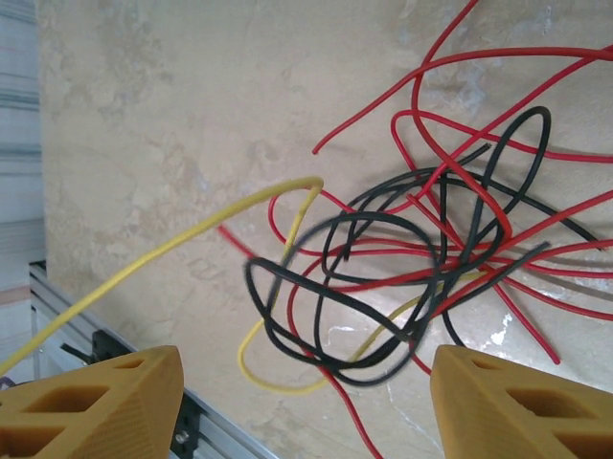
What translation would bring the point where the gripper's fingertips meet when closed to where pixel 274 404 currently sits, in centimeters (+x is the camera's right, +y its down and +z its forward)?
(-2.6, 11.5, 22.1)

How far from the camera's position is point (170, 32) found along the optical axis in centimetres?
32.7

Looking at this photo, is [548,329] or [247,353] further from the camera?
[247,353]

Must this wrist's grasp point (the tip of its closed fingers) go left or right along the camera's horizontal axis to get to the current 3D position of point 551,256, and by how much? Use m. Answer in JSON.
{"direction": "right", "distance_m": 0.118}

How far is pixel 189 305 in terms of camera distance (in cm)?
36.4

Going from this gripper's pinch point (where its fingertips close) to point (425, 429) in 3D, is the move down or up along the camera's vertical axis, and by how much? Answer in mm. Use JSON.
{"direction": "down", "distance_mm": 95}

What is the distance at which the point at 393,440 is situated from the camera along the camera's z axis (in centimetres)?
25.3

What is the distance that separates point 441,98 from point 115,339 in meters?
0.449

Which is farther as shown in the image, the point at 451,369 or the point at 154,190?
the point at 154,190

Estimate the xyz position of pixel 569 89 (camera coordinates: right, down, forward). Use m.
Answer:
(0.122, -0.064, 0.173)

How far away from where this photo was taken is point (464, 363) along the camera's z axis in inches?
3.13

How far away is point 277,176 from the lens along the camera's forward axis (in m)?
0.279

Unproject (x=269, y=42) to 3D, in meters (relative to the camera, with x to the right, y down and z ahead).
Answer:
(-0.025, -0.131, 0.267)

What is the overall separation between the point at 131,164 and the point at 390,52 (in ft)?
0.942

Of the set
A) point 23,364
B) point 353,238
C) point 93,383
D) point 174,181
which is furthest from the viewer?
point 23,364

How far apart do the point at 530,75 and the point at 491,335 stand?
0.446ft

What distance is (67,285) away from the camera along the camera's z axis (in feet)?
1.715

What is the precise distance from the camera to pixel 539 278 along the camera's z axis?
0.622 ft

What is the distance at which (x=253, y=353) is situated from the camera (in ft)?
1.051

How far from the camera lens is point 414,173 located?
215mm

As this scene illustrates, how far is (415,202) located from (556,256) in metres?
0.073

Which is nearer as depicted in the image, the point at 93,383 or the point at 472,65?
the point at 93,383

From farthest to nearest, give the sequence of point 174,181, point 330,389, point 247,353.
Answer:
1. point 174,181
2. point 247,353
3. point 330,389

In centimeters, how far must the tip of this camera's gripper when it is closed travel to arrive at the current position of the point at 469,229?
14.8

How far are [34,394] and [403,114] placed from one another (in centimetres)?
20.5

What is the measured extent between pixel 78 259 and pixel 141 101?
0.251 meters

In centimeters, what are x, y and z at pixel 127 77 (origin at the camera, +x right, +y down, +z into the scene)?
(-17.5, -14.8, 37.2)
